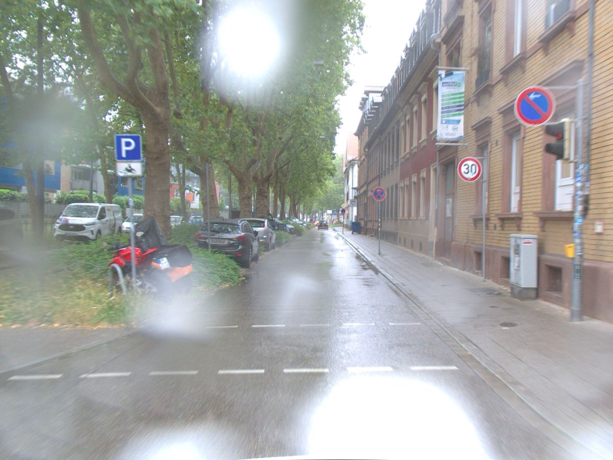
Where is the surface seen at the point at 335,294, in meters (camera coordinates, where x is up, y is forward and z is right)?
(-1.34, 13.41, 0.63)

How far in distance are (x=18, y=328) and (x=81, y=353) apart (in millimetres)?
1977

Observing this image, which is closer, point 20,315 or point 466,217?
point 20,315

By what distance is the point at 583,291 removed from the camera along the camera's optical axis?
9897mm

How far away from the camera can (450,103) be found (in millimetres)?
18374

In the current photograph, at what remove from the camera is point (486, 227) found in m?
15.3

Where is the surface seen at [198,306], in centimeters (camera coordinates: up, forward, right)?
(-138, 1182, -204)

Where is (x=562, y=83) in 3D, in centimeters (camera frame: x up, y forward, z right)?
(257, 1116, 471)

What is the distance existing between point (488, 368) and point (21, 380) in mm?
5001

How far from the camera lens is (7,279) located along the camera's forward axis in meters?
11.4

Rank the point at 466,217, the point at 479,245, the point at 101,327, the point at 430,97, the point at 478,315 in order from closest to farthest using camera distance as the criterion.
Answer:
the point at 101,327, the point at 478,315, the point at 479,245, the point at 466,217, the point at 430,97

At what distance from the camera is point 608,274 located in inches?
354

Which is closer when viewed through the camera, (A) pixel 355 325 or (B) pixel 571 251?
(A) pixel 355 325

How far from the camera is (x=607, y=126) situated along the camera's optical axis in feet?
30.3

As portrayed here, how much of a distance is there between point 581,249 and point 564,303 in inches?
44.9

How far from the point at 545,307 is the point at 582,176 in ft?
7.68

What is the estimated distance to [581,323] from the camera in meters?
8.89

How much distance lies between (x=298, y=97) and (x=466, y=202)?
67.0ft

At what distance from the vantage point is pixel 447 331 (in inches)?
363

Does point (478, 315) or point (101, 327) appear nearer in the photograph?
point (101, 327)

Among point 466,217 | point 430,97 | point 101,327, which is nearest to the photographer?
point 101,327

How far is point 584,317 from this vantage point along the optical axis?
9.10 meters

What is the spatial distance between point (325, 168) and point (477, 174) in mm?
60865
